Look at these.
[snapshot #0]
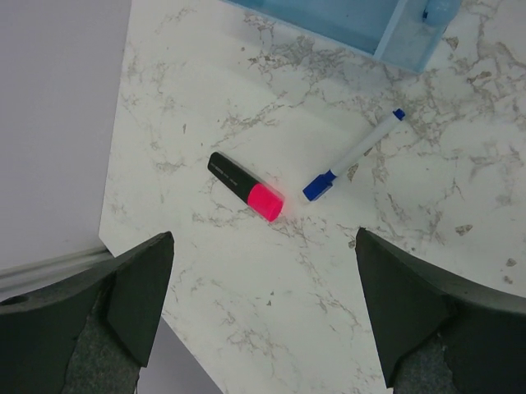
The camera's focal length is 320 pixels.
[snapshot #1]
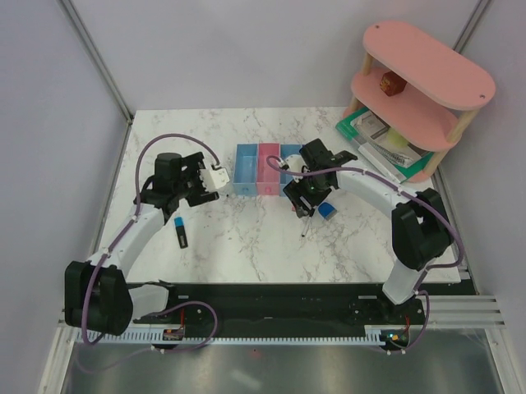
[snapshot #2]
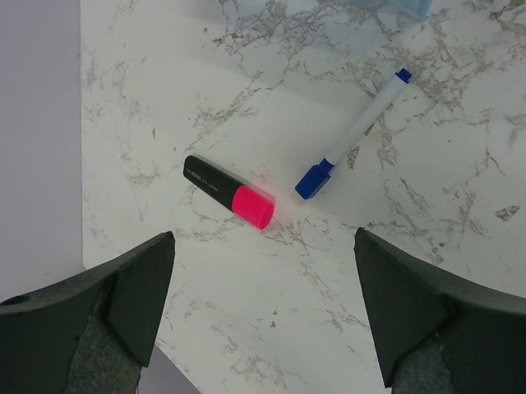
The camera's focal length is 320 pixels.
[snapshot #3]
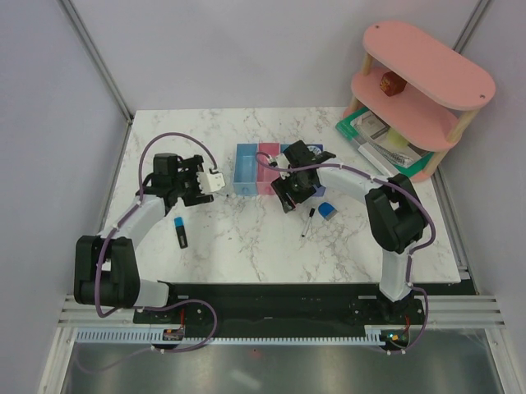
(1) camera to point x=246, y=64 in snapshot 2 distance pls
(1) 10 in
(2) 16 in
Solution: (1) 10 in
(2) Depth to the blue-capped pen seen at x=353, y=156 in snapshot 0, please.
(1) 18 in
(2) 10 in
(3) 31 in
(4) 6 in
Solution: (2) 10 in
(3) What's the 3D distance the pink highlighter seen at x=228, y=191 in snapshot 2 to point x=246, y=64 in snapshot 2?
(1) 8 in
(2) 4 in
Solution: (2) 4 in
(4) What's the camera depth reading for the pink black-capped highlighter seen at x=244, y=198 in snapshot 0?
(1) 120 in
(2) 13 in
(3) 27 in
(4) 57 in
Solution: (2) 13 in
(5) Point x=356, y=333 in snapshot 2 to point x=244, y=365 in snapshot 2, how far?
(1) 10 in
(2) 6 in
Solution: (2) 6 in
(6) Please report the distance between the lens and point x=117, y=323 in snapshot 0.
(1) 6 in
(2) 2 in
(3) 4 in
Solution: (3) 4 in
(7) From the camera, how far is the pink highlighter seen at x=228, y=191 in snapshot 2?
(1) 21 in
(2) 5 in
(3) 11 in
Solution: (3) 11 in
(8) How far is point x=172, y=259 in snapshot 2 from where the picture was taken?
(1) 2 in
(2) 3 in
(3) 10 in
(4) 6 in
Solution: (4) 6 in
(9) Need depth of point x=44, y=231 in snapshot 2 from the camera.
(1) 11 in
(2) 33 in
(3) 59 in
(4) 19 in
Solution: (4) 19 in
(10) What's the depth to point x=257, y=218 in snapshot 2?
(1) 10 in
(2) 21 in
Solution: (1) 10 in
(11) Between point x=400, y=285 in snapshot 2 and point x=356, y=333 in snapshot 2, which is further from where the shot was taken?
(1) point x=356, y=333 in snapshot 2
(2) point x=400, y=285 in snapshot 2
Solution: (1) point x=356, y=333 in snapshot 2
